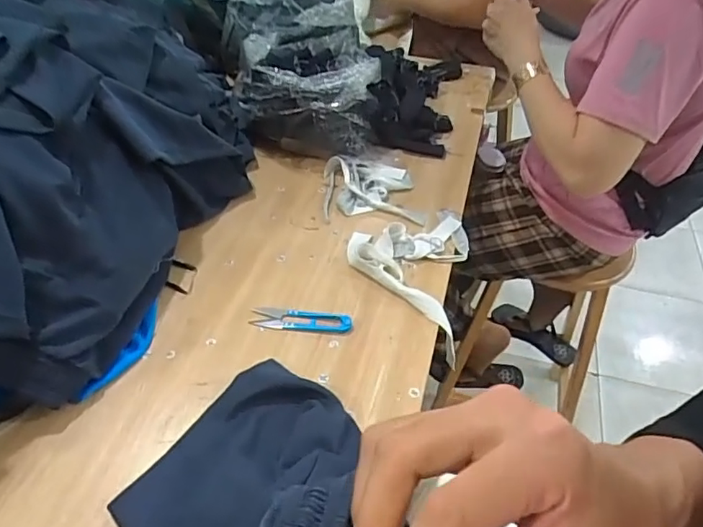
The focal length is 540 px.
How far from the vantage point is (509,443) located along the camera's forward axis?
0.651 ft

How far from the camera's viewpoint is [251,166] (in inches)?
35.01

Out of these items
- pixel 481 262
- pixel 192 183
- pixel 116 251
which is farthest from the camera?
pixel 481 262

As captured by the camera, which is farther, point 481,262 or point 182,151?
point 481,262

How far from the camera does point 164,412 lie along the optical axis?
0.561 meters

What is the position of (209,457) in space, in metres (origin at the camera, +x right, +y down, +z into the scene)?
(-0.130, 0.179, 0.500)

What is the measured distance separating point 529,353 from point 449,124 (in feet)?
2.981

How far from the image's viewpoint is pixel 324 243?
0.755 m

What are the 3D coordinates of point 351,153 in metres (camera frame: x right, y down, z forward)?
(0.000, -0.181, 0.883)

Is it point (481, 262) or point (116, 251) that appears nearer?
point (116, 251)

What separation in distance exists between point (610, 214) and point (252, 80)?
59.8cm

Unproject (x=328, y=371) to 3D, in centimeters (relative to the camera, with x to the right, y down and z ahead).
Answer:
(-2.5, 12.0, 59.7)

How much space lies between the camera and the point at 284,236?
77.0 centimetres

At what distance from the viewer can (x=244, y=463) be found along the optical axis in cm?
49.9

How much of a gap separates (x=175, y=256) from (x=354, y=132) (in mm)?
350

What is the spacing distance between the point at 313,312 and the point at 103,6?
1.568ft

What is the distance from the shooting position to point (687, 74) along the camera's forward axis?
2.027ft

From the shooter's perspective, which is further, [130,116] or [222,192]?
[222,192]

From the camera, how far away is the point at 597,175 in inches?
26.29

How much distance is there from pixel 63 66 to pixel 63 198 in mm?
156

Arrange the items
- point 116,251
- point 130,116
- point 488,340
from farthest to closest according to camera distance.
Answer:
point 488,340
point 130,116
point 116,251

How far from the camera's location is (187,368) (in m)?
0.603

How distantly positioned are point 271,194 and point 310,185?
0.065 meters
